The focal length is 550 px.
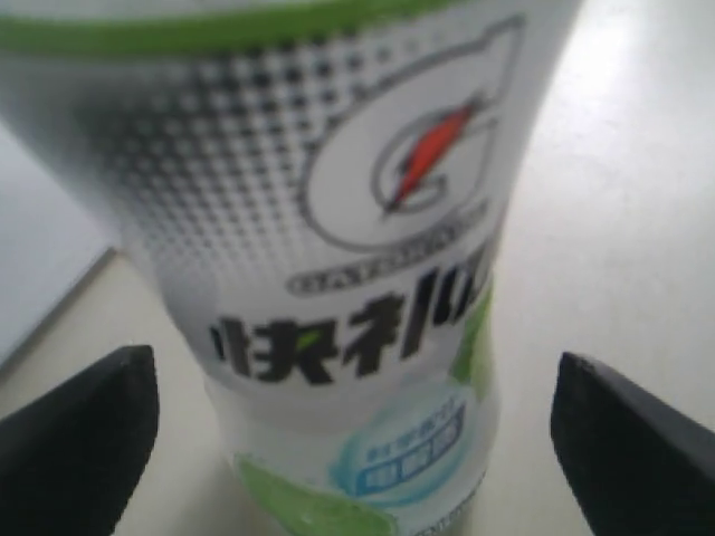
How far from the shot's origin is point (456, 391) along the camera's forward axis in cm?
9.5

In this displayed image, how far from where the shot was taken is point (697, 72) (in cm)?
26.1

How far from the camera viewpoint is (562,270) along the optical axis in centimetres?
19.1

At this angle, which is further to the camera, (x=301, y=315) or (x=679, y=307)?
(x=679, y=307)

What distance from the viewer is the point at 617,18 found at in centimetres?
30.1

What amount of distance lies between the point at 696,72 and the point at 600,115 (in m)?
0.059

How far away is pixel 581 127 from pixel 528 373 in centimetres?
12.7

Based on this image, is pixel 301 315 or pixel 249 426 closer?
pixel 301 315

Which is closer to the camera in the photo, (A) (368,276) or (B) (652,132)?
(A) (368,276)

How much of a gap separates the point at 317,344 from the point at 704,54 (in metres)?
0.288

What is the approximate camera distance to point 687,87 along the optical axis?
0.834 ft

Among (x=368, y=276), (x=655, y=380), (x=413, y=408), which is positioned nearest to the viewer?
(x=368, y=276)

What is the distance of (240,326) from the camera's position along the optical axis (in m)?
0.064

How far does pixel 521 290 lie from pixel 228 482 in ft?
0.359

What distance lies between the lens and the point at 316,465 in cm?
9.5

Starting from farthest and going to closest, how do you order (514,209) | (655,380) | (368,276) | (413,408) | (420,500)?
1. (514,209)
2. (655,380)
3. (420,500)
4. (413,408)
5. (368,276)

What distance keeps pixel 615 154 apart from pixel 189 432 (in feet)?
0.632

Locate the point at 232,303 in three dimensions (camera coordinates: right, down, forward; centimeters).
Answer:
(-1.3, 0.7, 6.0)

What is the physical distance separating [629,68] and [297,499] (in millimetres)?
255

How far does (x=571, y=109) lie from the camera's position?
9.91 inches

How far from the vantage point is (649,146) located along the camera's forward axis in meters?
0.230

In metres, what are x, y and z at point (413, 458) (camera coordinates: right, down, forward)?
(0.010, 0.039, 0.099)

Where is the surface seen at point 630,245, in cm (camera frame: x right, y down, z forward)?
(9.7, 0.1, 19.6)
